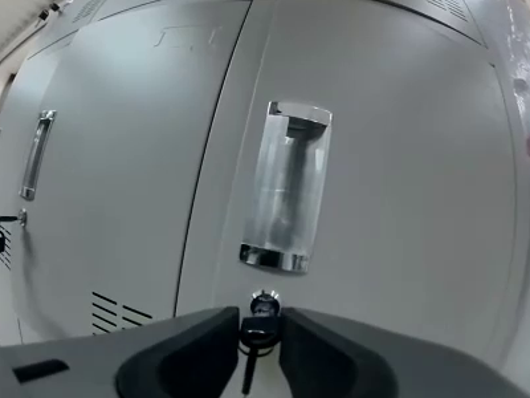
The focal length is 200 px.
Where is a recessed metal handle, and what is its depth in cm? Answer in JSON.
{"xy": [285, 185], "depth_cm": 13.2}
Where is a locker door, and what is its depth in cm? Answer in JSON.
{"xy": [412, 210], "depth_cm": 12.2}
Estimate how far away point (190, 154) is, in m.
0.146
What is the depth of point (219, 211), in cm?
14.1
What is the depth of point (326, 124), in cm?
13.1
